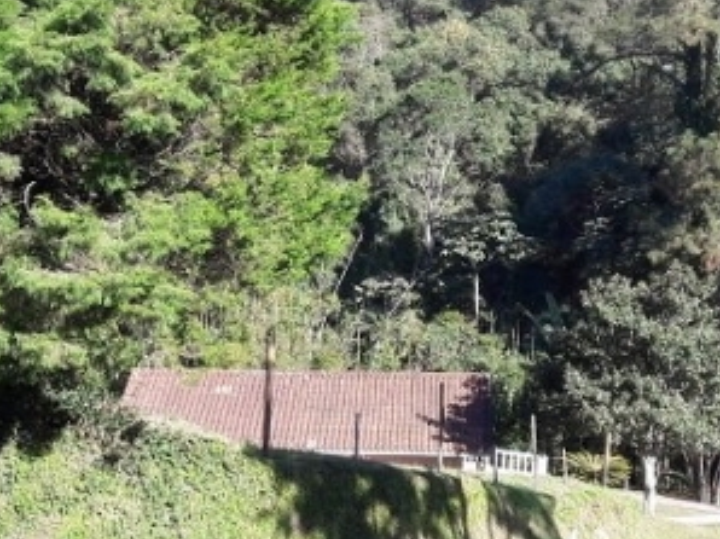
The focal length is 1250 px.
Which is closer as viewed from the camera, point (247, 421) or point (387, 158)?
point (247, 421)

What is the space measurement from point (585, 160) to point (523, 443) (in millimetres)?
12021

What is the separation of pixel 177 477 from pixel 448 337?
29.9 m

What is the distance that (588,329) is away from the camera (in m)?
41.2

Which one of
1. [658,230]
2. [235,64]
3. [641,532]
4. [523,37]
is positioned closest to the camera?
[235,64]

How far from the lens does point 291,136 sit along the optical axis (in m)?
21.2

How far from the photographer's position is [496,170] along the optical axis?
177 feet

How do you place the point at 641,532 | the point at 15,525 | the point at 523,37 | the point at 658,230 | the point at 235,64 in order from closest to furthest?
the point at 15,525, the point at 235,64, the point at 641,532, the point at 658,230, the point at 523,37

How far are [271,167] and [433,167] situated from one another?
110 feet

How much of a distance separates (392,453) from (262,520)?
15776mm

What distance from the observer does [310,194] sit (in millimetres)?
21304

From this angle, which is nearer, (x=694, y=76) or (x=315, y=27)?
(x=315, y=27)

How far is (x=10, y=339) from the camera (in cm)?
1352

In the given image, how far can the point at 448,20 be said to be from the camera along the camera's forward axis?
65.3m

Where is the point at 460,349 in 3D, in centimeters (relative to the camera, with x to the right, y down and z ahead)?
(380, 299, 4701)

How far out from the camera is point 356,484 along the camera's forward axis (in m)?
21.5

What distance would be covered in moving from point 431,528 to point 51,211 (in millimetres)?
12373

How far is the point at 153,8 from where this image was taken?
15628 mm

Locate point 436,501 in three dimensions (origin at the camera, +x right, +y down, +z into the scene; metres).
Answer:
(1.47, 4.42, 23.87)

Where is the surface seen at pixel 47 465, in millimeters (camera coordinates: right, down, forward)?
(-4023, 2526, 16462)

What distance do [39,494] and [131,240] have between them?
4285 mm

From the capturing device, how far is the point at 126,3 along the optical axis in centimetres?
1517

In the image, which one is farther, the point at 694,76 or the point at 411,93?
the point at 411,93
